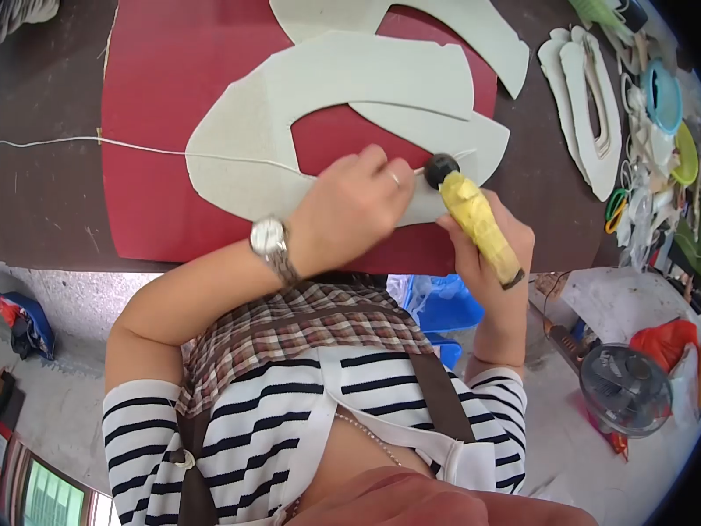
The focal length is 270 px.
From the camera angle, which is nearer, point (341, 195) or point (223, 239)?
point (341, 195)

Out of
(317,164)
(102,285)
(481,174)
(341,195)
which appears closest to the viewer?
(341,195)

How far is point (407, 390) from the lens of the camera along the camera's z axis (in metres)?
0.207

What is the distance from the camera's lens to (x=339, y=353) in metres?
0.223

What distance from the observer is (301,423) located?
0.170 m

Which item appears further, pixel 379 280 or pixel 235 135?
pixel 379 280

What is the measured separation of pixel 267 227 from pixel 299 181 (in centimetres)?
5.2

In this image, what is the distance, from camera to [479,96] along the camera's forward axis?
0.216 m

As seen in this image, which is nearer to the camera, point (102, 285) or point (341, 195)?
point (341, 195)

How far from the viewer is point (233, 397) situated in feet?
0.540

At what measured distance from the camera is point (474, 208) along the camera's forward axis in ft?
0.572

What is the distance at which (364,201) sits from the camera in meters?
0.188

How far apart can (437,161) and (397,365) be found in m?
0.187

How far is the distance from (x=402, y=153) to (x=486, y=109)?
0.373 feet

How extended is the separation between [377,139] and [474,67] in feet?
0.451

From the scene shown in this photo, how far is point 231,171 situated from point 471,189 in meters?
0.198

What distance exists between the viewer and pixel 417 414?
19.7 centimetres

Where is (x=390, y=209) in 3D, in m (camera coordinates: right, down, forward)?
(0.030, -0.039, 0.199)

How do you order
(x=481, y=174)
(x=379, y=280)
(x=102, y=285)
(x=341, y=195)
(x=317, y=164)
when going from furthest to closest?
(x=102, y=285), (x=379, y=280), (x=481, y=174), (x=317, y=164), (x=341, y=195)

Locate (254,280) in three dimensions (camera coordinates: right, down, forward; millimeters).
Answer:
(-78, 15, 211)

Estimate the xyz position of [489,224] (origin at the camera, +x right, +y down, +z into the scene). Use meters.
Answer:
(0.096, -0.026, 0.168)

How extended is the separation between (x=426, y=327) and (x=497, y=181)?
1.291m

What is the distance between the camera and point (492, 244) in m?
0.163
